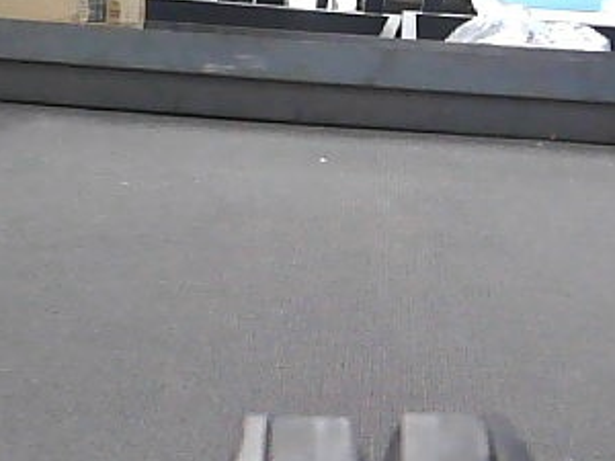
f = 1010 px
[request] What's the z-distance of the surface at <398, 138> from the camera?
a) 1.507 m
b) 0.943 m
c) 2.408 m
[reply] b) 0.943 m
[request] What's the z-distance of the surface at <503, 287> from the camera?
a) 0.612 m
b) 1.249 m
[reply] a) 0.612 m
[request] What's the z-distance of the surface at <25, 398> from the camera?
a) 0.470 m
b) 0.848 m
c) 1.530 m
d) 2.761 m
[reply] a) 0.470 m
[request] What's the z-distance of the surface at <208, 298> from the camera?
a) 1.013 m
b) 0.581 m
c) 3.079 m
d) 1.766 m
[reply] b) 0.581 m
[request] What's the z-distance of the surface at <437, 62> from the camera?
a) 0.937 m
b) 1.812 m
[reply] a) 0.937 m
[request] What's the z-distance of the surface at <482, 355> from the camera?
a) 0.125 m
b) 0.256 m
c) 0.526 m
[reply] c) 0.526 m
